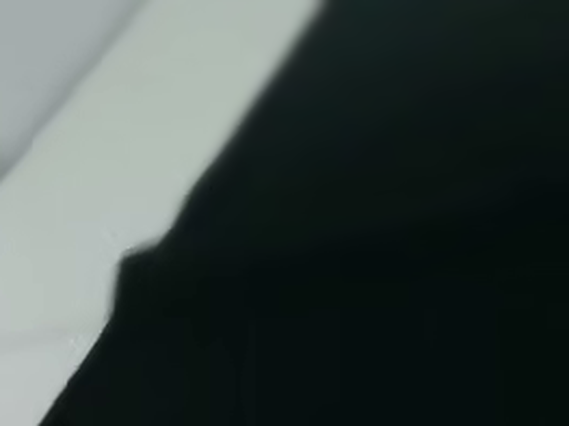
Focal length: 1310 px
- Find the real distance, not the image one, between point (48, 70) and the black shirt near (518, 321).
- approximately 641 millimetres
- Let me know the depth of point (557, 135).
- approximately 520 millimetres
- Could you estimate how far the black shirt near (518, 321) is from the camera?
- approximately 448 millimetres
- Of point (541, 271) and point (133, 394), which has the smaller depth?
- point (541, 271)
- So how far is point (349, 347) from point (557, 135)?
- approximately 117 millimetres
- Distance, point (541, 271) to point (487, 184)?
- approximately 70 millimetres
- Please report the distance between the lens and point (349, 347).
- approximately 499 millimetres
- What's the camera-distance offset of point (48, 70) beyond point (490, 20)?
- approximately 378 millimetres
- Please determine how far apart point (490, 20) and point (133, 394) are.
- approximately 246 millimetres
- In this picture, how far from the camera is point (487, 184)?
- approximately 523 millimetres
